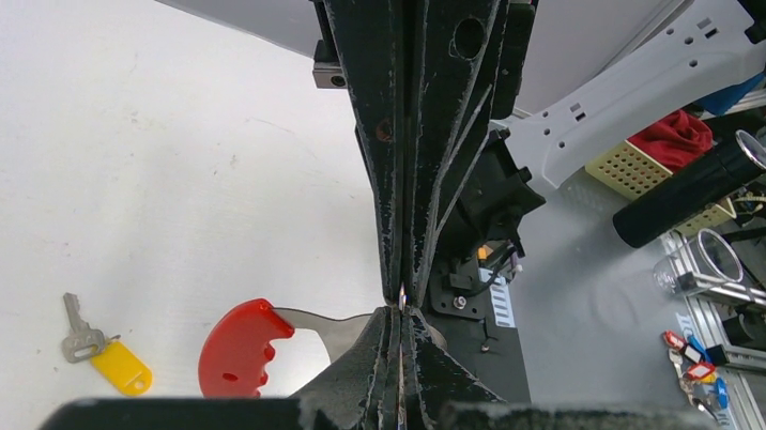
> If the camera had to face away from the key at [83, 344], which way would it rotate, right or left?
right
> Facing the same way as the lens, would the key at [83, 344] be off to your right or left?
left
